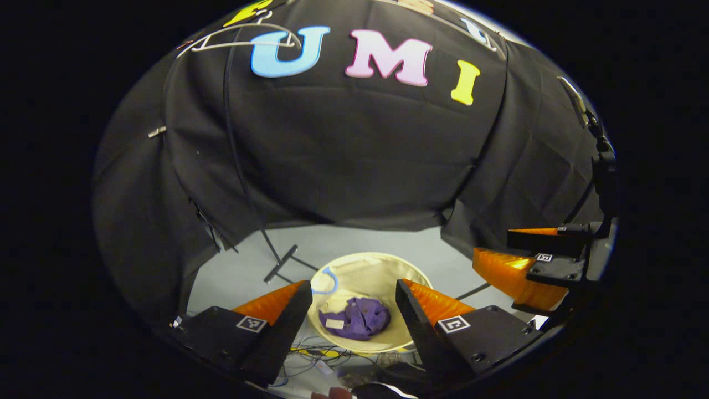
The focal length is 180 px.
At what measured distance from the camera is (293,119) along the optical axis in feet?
1.931

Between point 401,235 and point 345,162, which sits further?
point 401,235

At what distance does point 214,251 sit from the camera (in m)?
0.845

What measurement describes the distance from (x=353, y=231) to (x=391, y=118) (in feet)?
2.544

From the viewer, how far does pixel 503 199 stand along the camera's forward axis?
29.74 inches

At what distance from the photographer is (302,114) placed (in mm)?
580

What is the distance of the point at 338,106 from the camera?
56.4cm

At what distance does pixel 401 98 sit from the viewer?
0.548 m

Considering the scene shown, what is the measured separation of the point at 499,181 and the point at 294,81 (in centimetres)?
116.3

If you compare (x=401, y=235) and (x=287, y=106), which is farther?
(x=401, y=235)

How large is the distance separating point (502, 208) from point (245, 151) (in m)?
1.390

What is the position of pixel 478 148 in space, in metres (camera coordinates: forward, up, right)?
(0.775, 0.333, 0.701)

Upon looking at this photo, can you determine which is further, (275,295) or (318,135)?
(318,135)

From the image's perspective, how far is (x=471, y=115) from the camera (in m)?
0.615

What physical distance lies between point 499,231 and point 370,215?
2.852 ft

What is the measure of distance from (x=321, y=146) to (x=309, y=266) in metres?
0.695

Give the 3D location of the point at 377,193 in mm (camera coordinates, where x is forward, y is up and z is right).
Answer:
(925, 46, 122)

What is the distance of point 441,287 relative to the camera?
89.3cm

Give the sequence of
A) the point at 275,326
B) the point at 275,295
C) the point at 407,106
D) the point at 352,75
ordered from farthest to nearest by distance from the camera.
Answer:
1. the point at 407,106
2. the point at 352,75
3. the point at 275,295
4. the point at 275,326

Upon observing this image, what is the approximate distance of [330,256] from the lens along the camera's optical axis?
0.954m

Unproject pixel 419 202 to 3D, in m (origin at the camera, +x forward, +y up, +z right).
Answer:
(1.036, -0.012, 0.401)

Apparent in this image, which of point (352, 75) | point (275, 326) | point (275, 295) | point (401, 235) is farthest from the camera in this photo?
point (401, 235)

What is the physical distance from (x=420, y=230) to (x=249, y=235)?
3.813 feet
